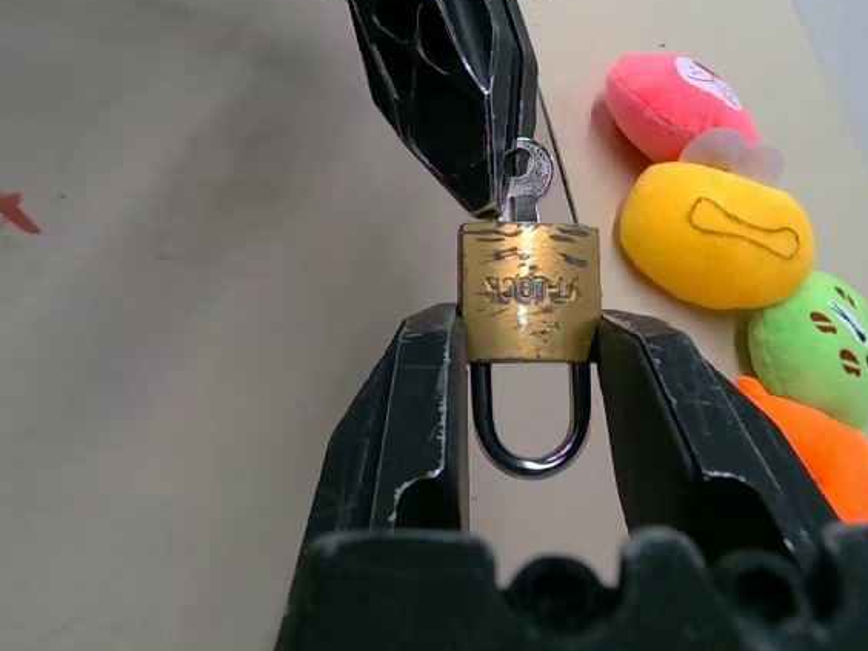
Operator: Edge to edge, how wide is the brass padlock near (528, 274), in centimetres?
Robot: 2.7 centimetres
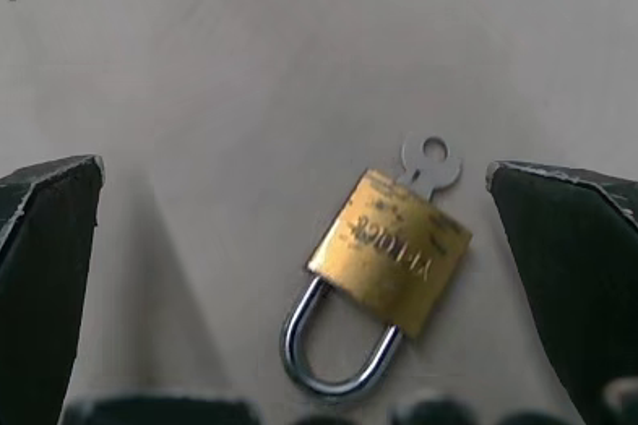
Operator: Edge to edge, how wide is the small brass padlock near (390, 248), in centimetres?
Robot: 2.2 centimetres
